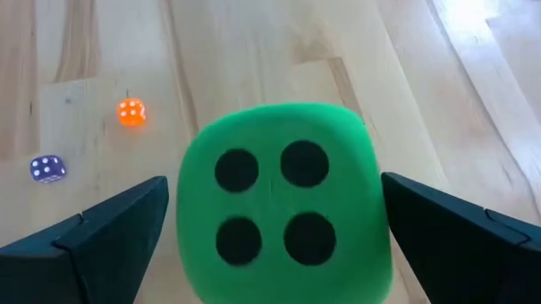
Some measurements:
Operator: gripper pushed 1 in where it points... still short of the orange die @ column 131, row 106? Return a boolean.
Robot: true
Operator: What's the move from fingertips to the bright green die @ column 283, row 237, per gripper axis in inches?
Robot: To get to the bright green die @ column 283, row 237: 0.0 in to the right, 0.5 in down and 0.4 in back.
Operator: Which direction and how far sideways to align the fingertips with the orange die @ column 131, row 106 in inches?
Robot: 3.5 in to the left to line up with the orange die @ column 131, row 106.
